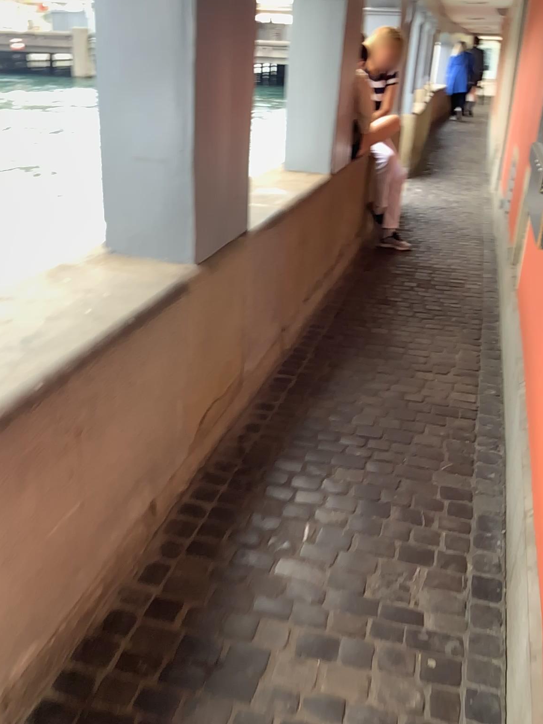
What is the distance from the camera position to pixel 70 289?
2030 millimetres

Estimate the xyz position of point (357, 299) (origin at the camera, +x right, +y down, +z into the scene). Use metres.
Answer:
(0.51, -0.36, 4.41)

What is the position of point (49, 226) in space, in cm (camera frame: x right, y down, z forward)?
(-66, -40, 219)

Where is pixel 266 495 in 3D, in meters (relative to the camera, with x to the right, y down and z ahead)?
(-0.02, 0.43, 2.41)

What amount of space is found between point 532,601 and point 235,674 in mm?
672

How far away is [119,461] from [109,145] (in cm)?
97

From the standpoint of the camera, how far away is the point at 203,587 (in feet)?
6.48

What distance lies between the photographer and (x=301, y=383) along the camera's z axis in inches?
129

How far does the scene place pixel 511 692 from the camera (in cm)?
151

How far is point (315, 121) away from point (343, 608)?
9.58 ft

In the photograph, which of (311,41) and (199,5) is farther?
(311,41)

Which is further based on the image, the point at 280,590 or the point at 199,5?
the point at 199,5

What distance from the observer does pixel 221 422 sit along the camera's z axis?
2758 millimetres

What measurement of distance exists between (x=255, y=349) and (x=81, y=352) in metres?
1.50

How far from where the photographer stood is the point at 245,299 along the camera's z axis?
9.28ft

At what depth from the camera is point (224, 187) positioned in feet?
7.91

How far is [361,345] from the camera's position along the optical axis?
373 centimetres

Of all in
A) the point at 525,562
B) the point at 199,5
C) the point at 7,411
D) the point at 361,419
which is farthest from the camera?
the point at 361,419

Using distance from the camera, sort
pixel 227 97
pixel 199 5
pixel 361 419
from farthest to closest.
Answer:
pixel 361 419
pixel 227 97
pixel 199 5

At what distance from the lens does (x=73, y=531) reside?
1688mm

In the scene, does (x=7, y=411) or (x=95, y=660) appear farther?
(x=95, y=660)

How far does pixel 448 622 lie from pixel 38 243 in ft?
5.02

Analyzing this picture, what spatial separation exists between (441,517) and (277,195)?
181 cm
